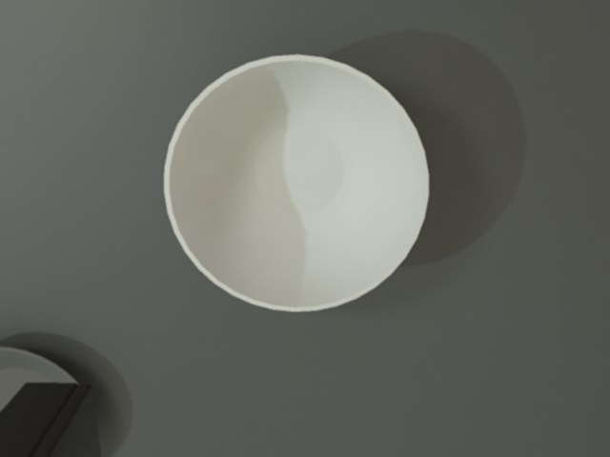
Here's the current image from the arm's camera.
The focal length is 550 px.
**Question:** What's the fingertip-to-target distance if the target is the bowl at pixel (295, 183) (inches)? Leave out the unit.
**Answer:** 12.7

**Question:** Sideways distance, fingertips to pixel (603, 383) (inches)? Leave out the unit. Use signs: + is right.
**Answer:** 9.0

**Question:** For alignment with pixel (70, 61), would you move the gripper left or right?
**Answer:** left

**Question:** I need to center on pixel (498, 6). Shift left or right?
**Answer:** right

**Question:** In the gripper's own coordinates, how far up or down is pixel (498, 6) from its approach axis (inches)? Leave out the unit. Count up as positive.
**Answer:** 2.9

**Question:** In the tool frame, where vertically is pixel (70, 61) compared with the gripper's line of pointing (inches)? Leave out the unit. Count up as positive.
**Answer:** 1.5

